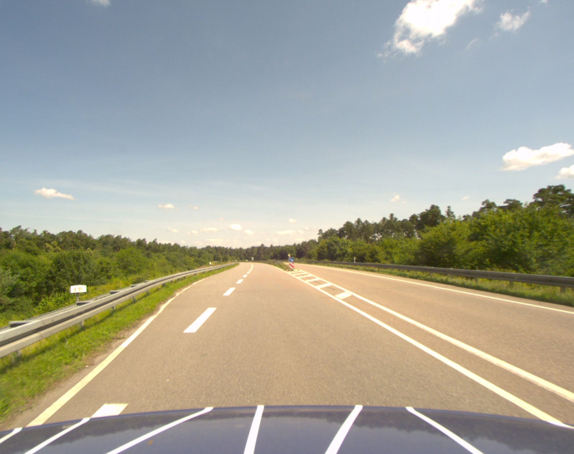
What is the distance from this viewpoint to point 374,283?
1678cm

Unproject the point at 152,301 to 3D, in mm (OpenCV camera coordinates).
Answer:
(-5089, 2759, 10189)

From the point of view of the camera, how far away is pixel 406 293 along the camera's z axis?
492 inches

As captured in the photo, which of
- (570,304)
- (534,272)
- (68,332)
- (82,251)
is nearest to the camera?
(68,332)

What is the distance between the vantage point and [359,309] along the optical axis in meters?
8.95

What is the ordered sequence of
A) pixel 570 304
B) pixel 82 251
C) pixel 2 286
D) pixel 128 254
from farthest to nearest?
pixel 128 254
pixel 82 251
pixel 2 286
pixel 570 304

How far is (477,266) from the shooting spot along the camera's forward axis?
2404cm

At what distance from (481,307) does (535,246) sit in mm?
12654

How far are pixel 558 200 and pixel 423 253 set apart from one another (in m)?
61.0

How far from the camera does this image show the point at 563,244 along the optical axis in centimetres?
1890

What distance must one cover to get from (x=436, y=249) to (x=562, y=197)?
62985 millimetres

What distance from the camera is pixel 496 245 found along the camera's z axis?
22.3 meters

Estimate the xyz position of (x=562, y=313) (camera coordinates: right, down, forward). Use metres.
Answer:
(7.12, 2.29, 8.09)

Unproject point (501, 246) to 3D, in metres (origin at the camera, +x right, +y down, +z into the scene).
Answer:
(14.19, 1.42, 20.87)

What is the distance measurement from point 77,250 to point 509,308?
44.9 m

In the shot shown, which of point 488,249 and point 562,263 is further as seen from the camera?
point 488,249

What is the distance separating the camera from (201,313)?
8.66 m

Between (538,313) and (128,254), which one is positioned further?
(128,254)

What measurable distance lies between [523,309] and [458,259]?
50.8ft

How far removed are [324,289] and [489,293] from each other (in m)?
6.51

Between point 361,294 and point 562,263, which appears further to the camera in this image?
point 562,263

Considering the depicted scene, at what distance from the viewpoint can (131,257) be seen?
233ft

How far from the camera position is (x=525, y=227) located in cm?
1995
